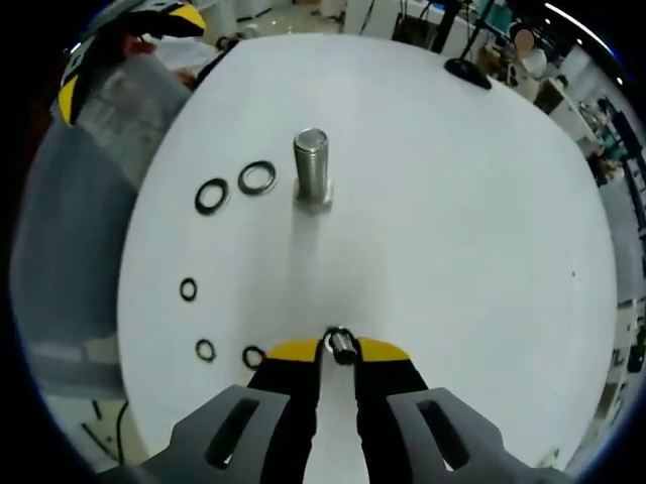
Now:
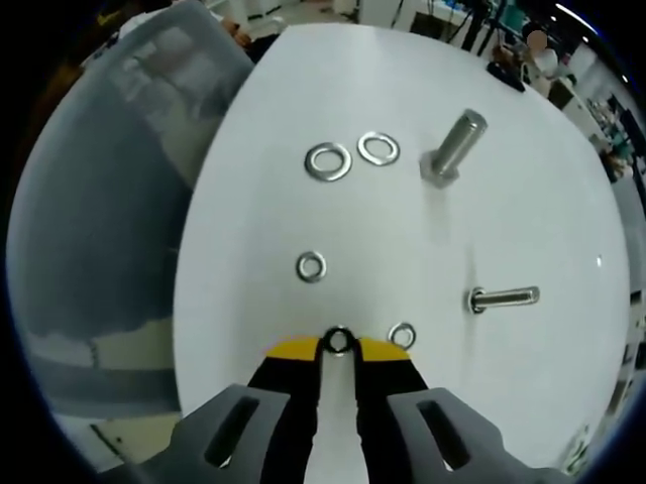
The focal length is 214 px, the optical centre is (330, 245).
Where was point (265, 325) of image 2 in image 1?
[164, 331]
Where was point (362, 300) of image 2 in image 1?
[222, 322]
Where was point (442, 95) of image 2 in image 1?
[361, 102]
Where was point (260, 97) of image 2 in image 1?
[183, 132]
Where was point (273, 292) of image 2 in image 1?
[167, 307]
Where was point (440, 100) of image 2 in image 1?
[354, 109]
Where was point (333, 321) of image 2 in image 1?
[203, 334]
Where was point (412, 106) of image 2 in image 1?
[313, 123]
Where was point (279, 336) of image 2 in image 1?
[172, 340]
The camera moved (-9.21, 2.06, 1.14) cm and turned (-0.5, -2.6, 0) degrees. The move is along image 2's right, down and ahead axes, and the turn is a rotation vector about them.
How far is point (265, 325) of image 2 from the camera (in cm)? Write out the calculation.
In image 1: (164, 331)
Lens distortion: too large to triangulate
Depth ~ 12.3 cm
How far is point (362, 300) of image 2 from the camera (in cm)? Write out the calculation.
In image 1: (222, 322)
Lens distortion: too large to triangulate
Depth ~ 12.7 cm
